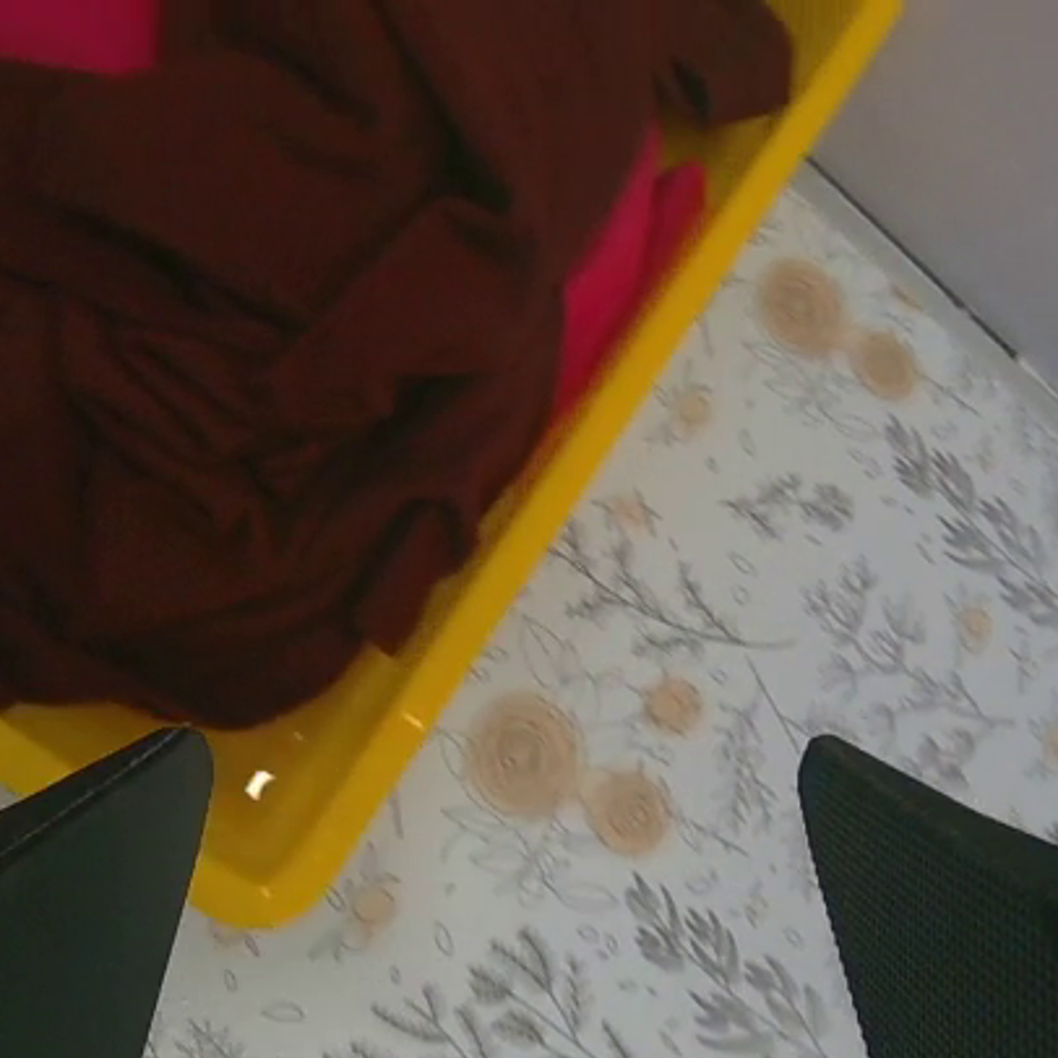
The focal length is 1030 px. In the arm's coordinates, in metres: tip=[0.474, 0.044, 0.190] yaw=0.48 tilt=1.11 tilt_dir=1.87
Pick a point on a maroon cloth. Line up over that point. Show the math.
Maroon cloth: pixel (128, 389)
Where the gripper would land: (355, 792)
Gap right in the picture ~ -0.059 m
Gap up in the picture ~ 0.093 m
Picture right, in the arm's axes = (cos(yaw), sin(yaw)) = (cos(0.48), sin(0.48)) = (0.887, 0.462)
Picture up, in the arm's axes = (-sin(yaw), cos(yaw)) = (-0.462, 0.887)
Move = gap right * picture right + gap up * picture up = -0.059 * (0.887, 0.462) + 0.093 * (-0.462, 0.887) = (-0.095, 0.055) m
New position = tip + move = (0.474, 0.044) + (-0.095, 0.055) = (0.379, 0.099) m
Distance to move = sqrt((-0.095)**2 + 0.055**2) = 0.110 m
Already lined up (within 0.02 m)? 0.110 >= 0.02, so no
